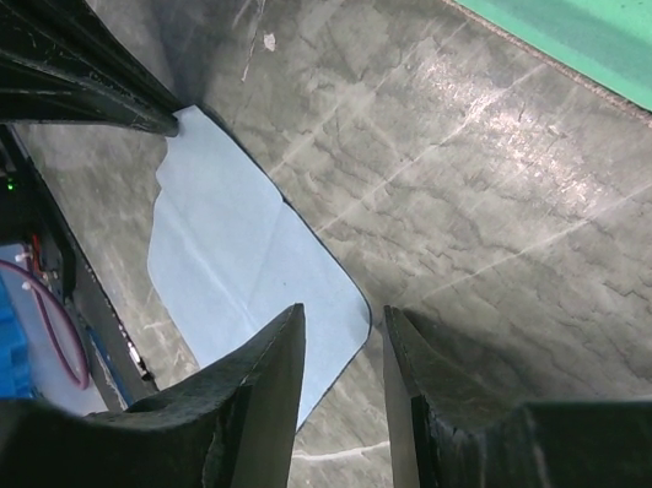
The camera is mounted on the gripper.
Prompt: Find the depth of pixel (247, 464). I need it in centimeters. Answer in a sentence.
Response: It's about 8 centimeters away.

Prompt: How far off is pixel (211, 64) from whoever took this picture? I need it in centimeters. Tell me briefly.
Response: Roughly 20 centimeters.

Prompt: Which is the more faraway one, pixel (15, 377) or pixel (213, 388)? Answer in a sentence.
Response: Pixel (15, 377) sits farther back.

Prompt: Between pixel (122, 200) and pixel (227, 343), which is further from where the shot was taken? Tell me briefly.
Response: Pixel (122, 200), by depth.

Prompt: I need to know: is pixel (504, 120) over 20 centimeters from the camera?
Response: Nope.

Prompt: Work out how far pixel (213, 388) is from pixel (227, 343). I need it in centimeters. Tell me briefly.
Response: About 16 centimeters apart.

